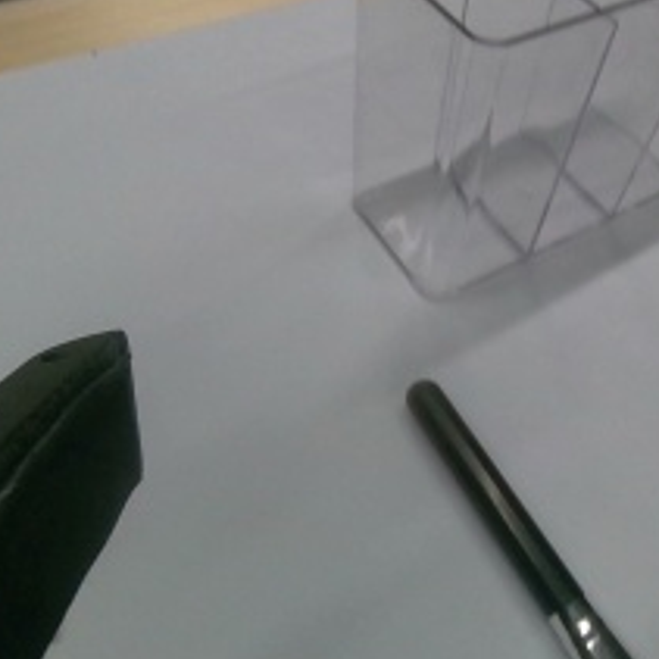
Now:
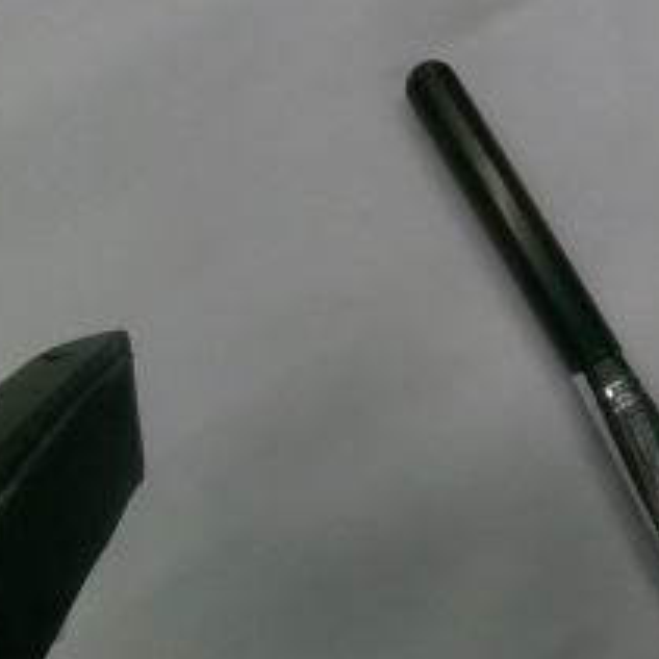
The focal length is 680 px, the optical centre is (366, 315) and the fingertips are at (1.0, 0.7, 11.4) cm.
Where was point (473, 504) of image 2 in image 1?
out of view
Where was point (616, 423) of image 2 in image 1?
[590, 658]
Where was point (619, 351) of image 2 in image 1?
[582, 594]
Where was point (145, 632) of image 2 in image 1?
out of view
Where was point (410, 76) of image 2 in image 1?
[409, 391]
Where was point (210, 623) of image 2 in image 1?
out of view
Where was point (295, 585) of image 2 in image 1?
out of view
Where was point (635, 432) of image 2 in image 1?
out of view
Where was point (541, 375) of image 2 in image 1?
[525, 623]
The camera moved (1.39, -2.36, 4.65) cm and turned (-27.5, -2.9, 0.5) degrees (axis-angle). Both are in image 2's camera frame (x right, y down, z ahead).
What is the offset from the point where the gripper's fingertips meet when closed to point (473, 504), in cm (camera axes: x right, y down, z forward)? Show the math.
In image 1: out of view, so can't triangulate
Depth by eye ≈ 14.4 cm
Right of the camera = (x − centre x) × depth ÷ focal length = (473 − 366) × 14.4 ÷ 680 = 2.3 cm
Down from the camera = (y − centre y) × depth ÷ focal length = (504 − 315) × 14.4 ÷ 680 = 4.0 cm
Offset = (right, down, depth) − fingertips = (2.3, 4.0, 14.4) − (1.0, 0.7, 11.4) = (1.3, 3.3, 3.0) cm
Would closing now pinch that exact spot? no
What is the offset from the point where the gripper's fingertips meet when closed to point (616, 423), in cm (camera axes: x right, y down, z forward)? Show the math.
In image 1: (590, 658)
Lens distortion: small
Corrected for the turn = (590, 658) rotated by (27.5, 2.9, -0.5) degrees = (604, 307)
Shift in y = 307 − 423 = -116 px
Pixels from centre = 307 − 315 = -8 px
Depth = (focal length × move down − pixels from centre × move ahead) ÷ shift = (680 × (-2.36) − (-8) × 4.65) ÷ (-116) = (-1604.8 − (-37.2)) ÷ (-116) = -1567.6 ÷ (-116) = 13.5 cm
Right of the camera = (x − centre x) × depth ÷ focal length = (616 − 366) × 13.5 ÷ 680 = 5.0 cm
Down from the camera = (y − centre y) × depth ÷ focal length = (423 − 315) × 13.5 ÷ 680 = 2.1 cm
Offset = (right, down, depth) − fingertips = (5.0, 2.1, 13.5) − (1.0, 0.7, 11.4) = (4.0, 1.4, 2.1) cm
Would closing now pinch that exact spot? no
